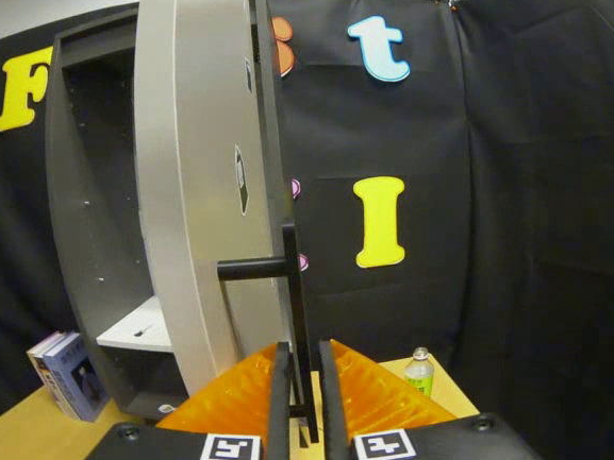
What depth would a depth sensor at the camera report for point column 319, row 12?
~82.8 cm.

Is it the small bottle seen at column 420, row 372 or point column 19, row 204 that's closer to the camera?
The small bottle seen at column 420, row 372.

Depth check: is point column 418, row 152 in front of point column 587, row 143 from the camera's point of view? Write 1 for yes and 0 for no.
0

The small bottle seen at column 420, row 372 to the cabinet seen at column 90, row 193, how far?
~69.6 cm.

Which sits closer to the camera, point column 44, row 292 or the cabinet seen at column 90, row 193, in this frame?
The cabinet seen at column 90, row 193.

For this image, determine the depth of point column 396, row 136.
~91.0 cm.

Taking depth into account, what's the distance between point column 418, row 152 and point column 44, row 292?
~117.9 cm.

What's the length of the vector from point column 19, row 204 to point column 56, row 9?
~84.7 cm.

